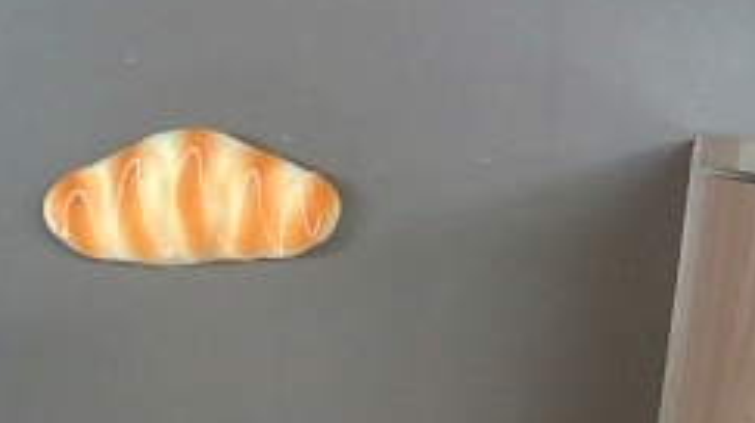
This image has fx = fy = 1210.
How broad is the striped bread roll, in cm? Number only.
6.2
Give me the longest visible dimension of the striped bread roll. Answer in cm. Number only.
13.5
